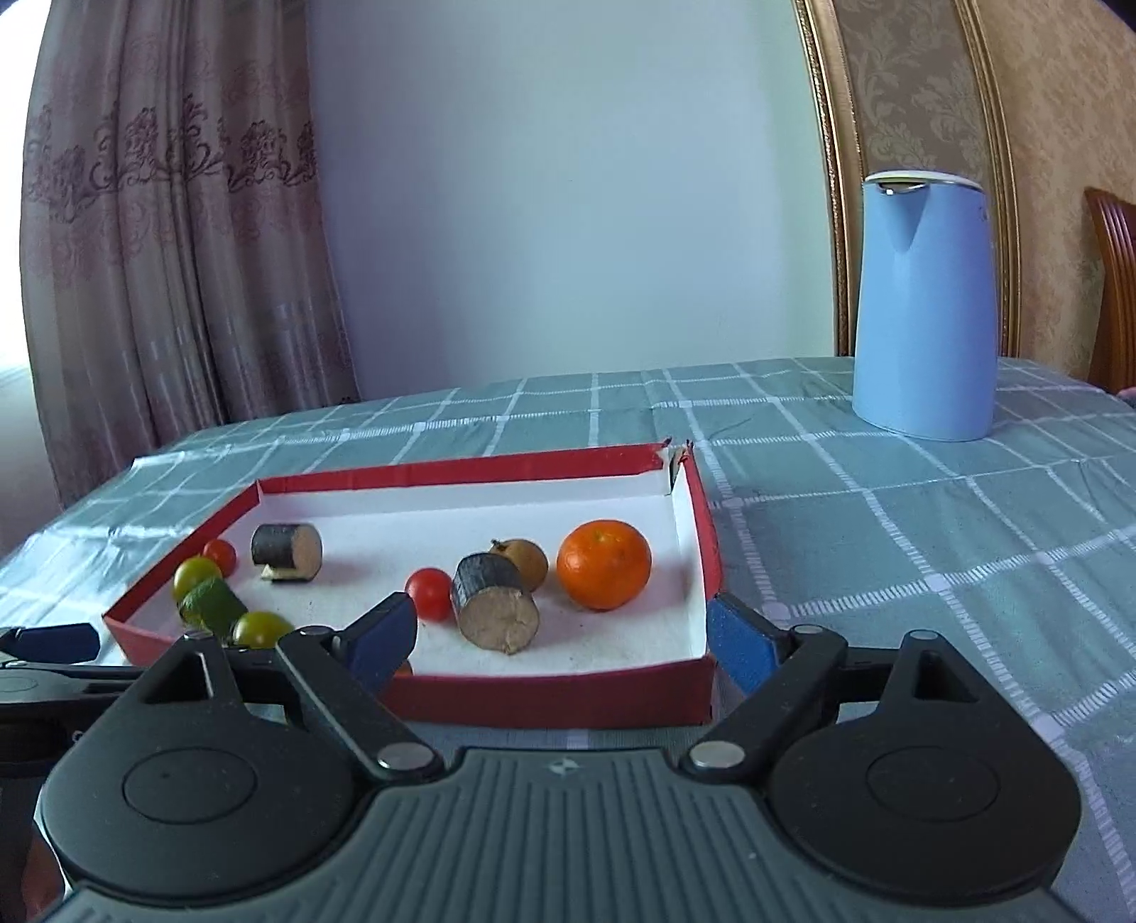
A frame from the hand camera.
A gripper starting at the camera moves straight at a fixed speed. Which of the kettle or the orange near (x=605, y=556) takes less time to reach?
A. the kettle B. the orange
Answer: B
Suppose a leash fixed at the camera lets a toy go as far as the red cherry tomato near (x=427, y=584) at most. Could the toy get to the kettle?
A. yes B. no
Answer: B
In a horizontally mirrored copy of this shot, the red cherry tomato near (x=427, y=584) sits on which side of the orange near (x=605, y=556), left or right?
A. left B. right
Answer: B
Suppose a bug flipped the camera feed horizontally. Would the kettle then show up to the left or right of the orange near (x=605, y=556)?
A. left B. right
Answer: A
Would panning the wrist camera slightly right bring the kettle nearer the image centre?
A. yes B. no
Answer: A
